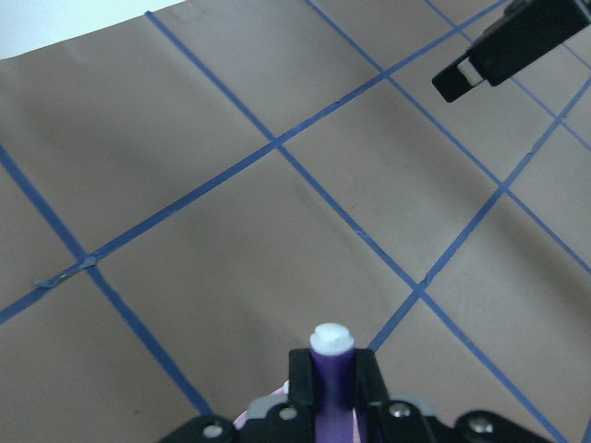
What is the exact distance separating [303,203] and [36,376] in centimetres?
29.6

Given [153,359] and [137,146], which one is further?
[137,146]

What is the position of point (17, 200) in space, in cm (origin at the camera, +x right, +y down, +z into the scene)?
(-25.4, -2.0, 38.6)

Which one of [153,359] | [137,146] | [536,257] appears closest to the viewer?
[153,359]

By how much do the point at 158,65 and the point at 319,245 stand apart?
288 mm

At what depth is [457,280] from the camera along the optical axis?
507 millimetres

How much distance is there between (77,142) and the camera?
1.413 feet

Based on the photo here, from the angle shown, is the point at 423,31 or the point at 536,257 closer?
the point at 536,257

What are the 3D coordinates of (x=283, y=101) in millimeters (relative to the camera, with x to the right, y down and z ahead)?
(-18, -155, 549)

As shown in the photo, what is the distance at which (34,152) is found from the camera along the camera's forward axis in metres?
0.412

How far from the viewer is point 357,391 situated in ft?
0.427

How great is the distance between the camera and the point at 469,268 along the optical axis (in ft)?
1.710

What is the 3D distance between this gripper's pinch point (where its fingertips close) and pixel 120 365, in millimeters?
256

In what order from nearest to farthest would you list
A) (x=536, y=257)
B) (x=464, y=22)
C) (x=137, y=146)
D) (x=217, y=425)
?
(x=217, y=425) < (x=137, y=146) < (x=536, y=257) < (x=464, y=22)

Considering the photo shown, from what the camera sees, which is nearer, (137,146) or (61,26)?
(137,146)

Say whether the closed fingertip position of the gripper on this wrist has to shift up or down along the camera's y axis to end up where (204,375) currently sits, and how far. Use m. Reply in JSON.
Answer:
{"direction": "down", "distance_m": 0.074}

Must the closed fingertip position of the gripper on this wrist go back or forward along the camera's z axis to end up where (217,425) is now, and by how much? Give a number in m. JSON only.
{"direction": "back", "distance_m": 0.054}

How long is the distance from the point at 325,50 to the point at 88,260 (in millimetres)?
437

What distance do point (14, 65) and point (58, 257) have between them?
22.9cm

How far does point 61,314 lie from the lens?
0.355 m

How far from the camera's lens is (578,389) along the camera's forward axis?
49.2cm

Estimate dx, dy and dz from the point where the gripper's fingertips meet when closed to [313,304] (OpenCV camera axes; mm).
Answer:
(3, 24, 272)

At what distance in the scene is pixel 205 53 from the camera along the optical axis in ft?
1.785

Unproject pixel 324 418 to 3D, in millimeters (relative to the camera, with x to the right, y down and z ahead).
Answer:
(7, 51, 111)

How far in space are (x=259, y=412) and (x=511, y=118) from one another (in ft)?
2.361

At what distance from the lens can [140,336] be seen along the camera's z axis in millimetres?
367

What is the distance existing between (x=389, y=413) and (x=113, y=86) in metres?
0.477
